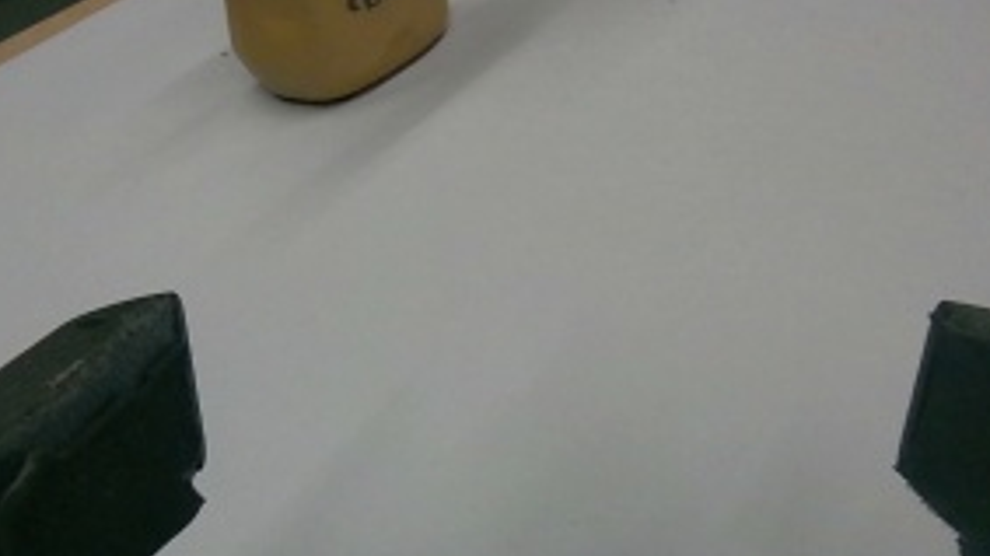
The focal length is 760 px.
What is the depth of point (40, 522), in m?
0.065
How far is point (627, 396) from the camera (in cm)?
16.6
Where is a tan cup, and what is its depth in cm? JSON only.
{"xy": [334, 1], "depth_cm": 25.3}
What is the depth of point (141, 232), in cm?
24.5
